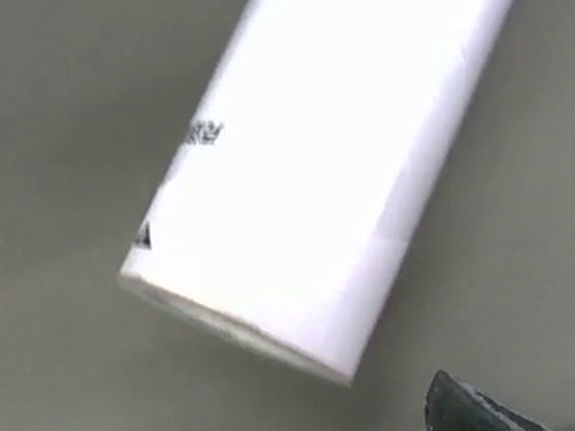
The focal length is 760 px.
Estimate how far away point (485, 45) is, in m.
0.19
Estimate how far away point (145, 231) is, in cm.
18.2
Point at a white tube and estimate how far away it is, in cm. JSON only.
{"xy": [293, 193], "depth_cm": 17.0}
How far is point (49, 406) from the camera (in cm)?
22.9
